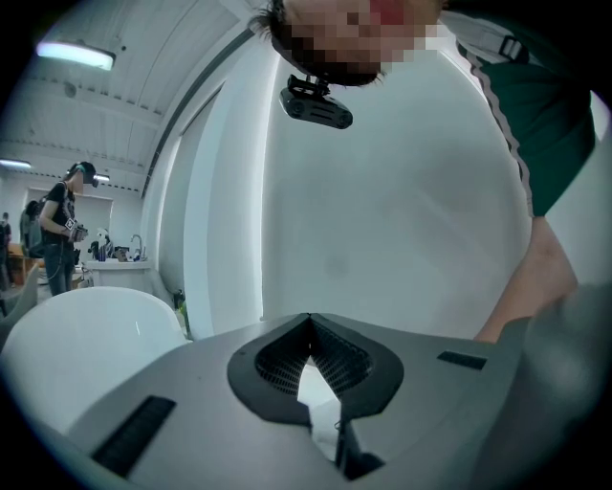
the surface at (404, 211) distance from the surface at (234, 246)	43.5cm
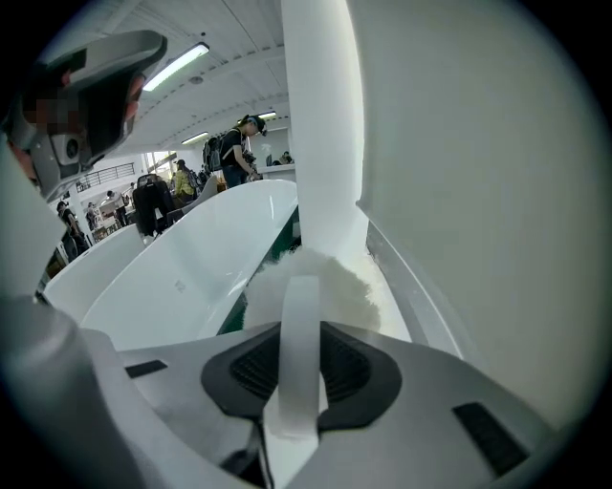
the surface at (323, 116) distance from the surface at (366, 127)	10.0cm
